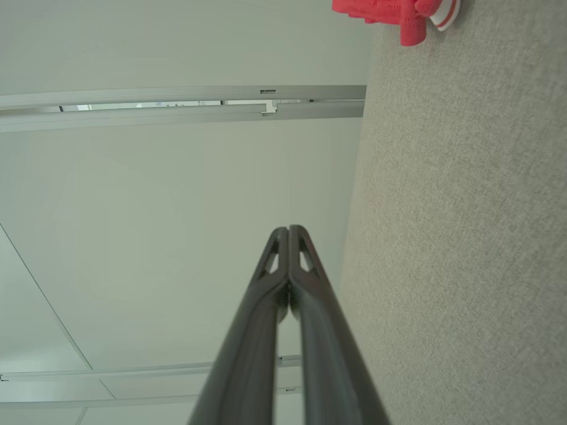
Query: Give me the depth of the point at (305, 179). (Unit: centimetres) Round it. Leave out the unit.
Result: 78
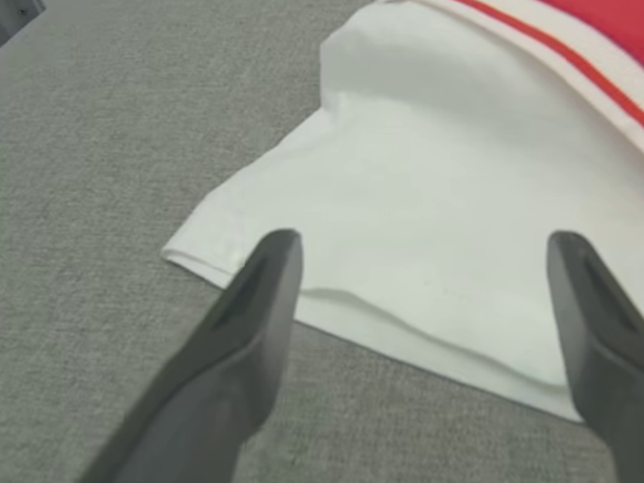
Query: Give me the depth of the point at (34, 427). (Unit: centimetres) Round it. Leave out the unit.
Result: 16
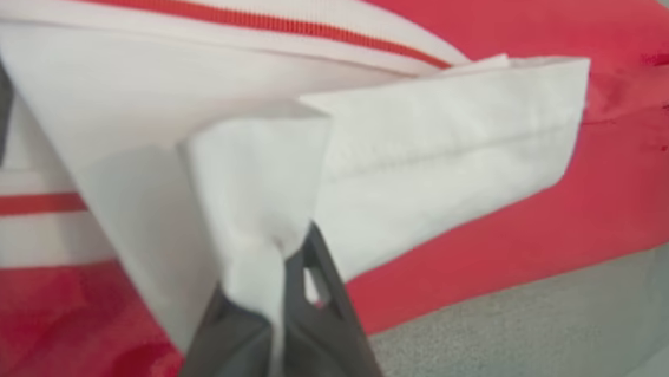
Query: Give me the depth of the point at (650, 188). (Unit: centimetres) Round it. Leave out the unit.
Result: 33
